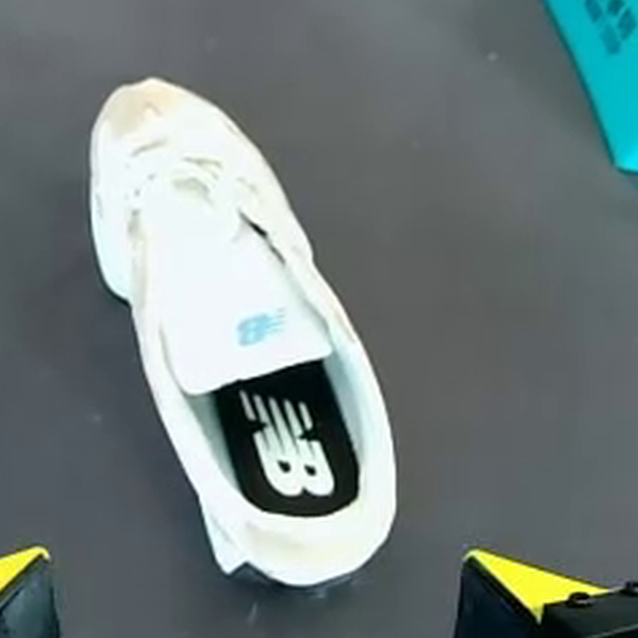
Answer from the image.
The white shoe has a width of 0.08 metres.
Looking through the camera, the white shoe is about 0.26 metres away.
